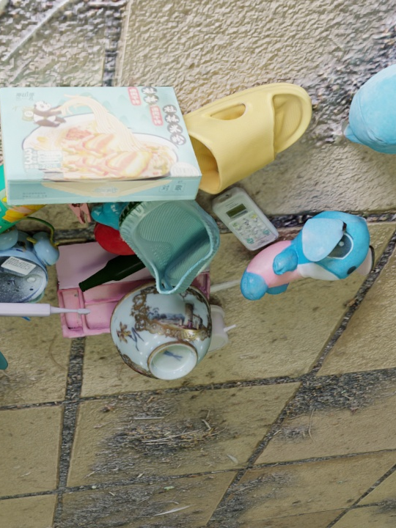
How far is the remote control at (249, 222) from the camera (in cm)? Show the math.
Edge pixels: (220, 193), (264, 246)
Real span parallel to the image plane ≈ 9.6 cm
Apparent span = sqrt((264 - 220)^2 + (246 - 193)^2) = 69 px
Focal length ≈ 670 px
Distance = focal length * real span / apparent span = 670 * 9.6 / 69 = 93.2 cm
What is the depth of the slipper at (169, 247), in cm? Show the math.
Edge pixels: (120, 234), (219, 234)
Real span parallel to the image plane ≈ 12.6 cm
Apparent span = 219 - 120 = 99 px
Distance = focal length * real span / apparent span = 670 * 12.6 / 99 = 85.3 cm
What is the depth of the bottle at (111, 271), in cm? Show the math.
Edge pixels: (80, 288), (139, 257)
Real span parallel to the image plane ≈ 9.3 cm
Apparent span = sqrt((139 - 80)^2 + (288 - 257)^2) = 67 px
Distance = focal length * real span / apparent span = 670 * 9.3 / 67 = 93.0 cm
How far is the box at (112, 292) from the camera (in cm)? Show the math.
Edge pixels: (56, 292), (209, 276)
Real span parallel to the image plane ≈ 22.9 cm
Apparent span = sqrt((209 - 56)^2 + (292 - 276)^2) = 154 px
Distance = focal length * real span / apparent span = 670 * 22.9 / 154 = 99.6 cm
